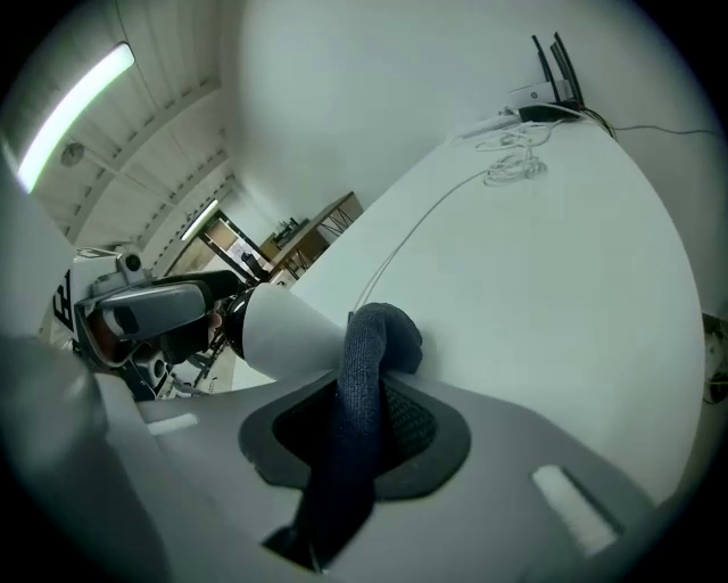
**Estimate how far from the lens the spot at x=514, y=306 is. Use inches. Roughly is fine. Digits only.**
4

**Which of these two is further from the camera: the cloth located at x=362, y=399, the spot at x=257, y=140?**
spot at x=257, y=140

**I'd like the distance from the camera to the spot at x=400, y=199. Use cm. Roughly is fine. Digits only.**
37

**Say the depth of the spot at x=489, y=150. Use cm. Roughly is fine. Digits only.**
27

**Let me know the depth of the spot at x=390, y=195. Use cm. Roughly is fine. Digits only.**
46

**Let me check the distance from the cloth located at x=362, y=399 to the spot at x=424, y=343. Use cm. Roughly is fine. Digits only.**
7

